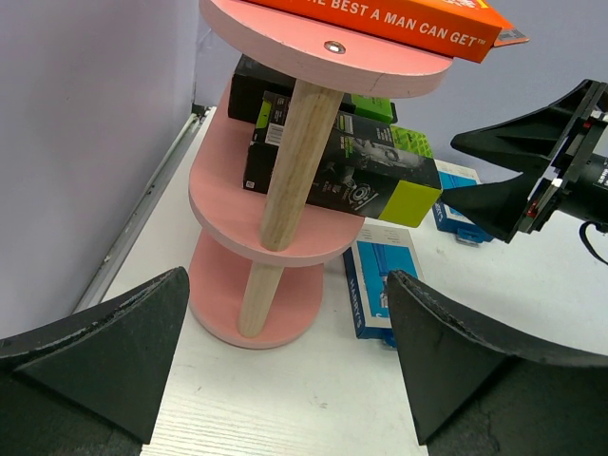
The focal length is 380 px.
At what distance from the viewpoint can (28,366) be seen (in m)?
0.061

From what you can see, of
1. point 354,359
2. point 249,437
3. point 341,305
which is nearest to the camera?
point 249,437

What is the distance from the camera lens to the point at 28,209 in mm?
332

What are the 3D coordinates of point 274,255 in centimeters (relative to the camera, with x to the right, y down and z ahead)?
(-2.3, 1.9, 31.3)

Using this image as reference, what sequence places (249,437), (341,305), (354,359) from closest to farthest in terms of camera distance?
(249,437) → (354,359) → (341,305)

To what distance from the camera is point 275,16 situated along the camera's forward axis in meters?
0.218

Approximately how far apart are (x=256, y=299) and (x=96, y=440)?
0.302 m

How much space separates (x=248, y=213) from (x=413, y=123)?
0.566m

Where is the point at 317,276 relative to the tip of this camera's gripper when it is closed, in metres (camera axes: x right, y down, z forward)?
(0.027, 0.045, 0.376)

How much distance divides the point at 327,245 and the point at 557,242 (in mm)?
669

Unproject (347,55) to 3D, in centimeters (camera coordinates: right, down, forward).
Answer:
(2.5, -9.8, 20.6)

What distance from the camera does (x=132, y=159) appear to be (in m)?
0.543

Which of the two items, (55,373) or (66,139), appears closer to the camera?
(55,373)

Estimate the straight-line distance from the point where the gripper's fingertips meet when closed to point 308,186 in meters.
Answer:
0.129

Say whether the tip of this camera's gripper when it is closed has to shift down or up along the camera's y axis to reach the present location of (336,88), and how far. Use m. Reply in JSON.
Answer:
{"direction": "up", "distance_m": 0.097}

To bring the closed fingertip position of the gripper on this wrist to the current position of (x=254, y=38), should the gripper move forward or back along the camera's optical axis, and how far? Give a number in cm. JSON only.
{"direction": "forward", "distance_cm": 5.2}

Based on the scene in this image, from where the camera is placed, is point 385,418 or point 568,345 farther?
point 568,345

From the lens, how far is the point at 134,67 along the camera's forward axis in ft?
1.538

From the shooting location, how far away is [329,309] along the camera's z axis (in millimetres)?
524

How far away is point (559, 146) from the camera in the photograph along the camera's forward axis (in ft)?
0.951

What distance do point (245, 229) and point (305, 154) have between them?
0.107 meters

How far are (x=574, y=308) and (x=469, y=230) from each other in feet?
0.723

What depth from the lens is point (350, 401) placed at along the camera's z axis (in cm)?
44.5

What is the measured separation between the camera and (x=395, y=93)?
0.713 feet

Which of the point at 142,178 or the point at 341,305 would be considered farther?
the point at 142,178

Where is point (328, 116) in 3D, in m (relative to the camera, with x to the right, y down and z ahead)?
(0.016, -0.070, 0.226)

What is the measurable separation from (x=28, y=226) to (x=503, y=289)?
676 millimetres
